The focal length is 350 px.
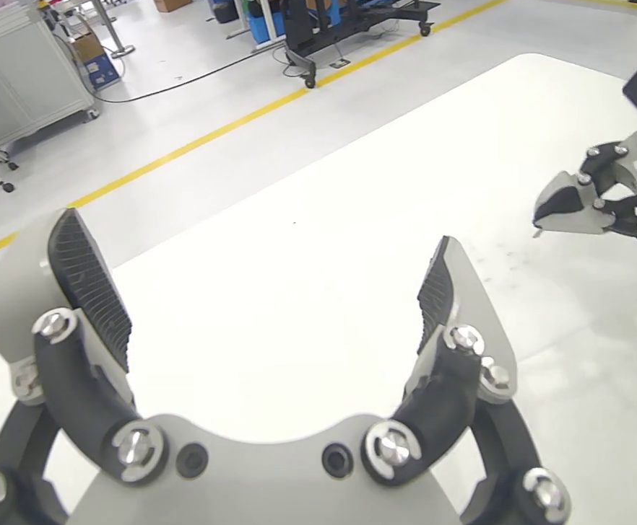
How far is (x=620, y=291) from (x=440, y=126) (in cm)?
31.7

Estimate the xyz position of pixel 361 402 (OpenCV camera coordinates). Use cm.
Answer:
(3.7, 12.3, 32.3)

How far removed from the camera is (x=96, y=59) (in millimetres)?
2953

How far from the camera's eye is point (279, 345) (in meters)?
0.362

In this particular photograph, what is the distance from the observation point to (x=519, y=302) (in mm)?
361

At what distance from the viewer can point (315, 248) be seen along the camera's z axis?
1.408 ft

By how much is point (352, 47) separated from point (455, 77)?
3.072 ft

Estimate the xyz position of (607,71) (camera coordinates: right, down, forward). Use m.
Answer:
(1.508, -0.986, 1.775)

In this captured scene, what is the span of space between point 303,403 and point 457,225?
0.864 feet

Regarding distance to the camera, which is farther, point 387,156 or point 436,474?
point 387,156

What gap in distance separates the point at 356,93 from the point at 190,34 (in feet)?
9.319

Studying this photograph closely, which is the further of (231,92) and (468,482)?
(231,92)

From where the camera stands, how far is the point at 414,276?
39.0cm

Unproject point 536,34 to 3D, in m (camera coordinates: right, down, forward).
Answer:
(1.376, -1.418, 2.108)

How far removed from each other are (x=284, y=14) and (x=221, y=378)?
98.44 inches

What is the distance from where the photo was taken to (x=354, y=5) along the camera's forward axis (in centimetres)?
240.2

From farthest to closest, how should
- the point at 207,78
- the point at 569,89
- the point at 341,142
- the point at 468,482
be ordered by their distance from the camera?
the point at 207,78 > the point at 341,142 > the point at 569,89 > the point at 468,482

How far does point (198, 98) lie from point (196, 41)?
1542 mm

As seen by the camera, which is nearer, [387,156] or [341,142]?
[387,156]

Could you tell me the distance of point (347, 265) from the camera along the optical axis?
0.409 meters

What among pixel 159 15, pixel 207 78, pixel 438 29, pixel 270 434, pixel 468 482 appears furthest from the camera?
pixel 159 15

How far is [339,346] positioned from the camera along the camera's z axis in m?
0.354

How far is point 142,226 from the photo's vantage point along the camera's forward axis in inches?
65.02
